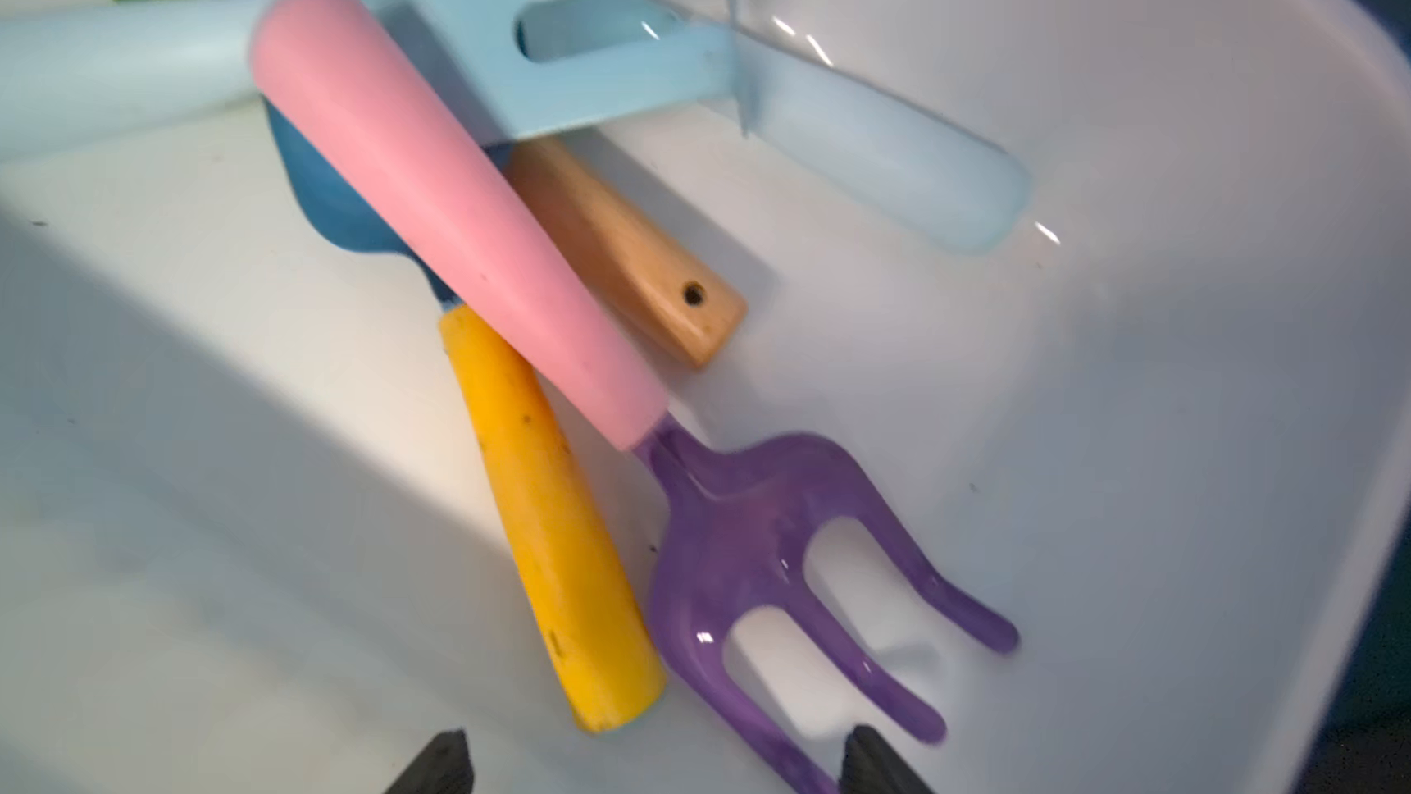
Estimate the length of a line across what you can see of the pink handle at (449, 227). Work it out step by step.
Actual size ≈ 2.2 cm
Opposite edges: (419, 256), (503, 179)
Apparent size = √((503 − 419)² + (256 − 179)²) = 114 px
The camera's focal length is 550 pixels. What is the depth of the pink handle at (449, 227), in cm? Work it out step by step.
Distance from the camera = focal length × actual size ÷ apparent size = 550 × 2.2 ÷ 114 = 10.6 cm
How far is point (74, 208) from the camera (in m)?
0.15
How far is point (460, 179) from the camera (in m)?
0.11
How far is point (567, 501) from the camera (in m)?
0.13
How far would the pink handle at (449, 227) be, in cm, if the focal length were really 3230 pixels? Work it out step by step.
Distance from the camera = focal length × actual size ÷ apparent size = 3230 × 2.2 ÷ 114 = 62.3 cm
